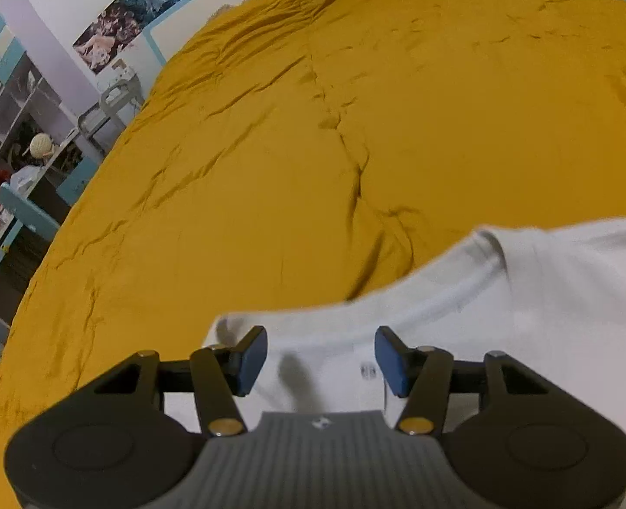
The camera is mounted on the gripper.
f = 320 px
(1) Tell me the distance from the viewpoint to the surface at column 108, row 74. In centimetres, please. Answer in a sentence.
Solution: The distance from the camera to the surface at column 108, row 74 comes out to 149.2cm.
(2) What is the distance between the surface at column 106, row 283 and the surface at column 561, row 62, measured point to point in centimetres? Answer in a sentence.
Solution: Going straight from the surface at column 106, row 283 to the surface at column 561, row 62 covers 60.0cm.
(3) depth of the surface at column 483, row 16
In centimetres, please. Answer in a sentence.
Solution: The distance from the camera to the surface at column 483, row 16 is 40.7cm.
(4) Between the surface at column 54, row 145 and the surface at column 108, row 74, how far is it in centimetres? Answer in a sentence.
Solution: The 3D distance between the surface at column 108, row 74 and the surface at column 54, row 145 comes to 53.7cm.
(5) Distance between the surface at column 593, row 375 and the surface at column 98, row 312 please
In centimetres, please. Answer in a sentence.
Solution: Measured in 3D, the distance from the surface at column 593, row 375 to the surface at column 98, row 312 is 43.8cm.
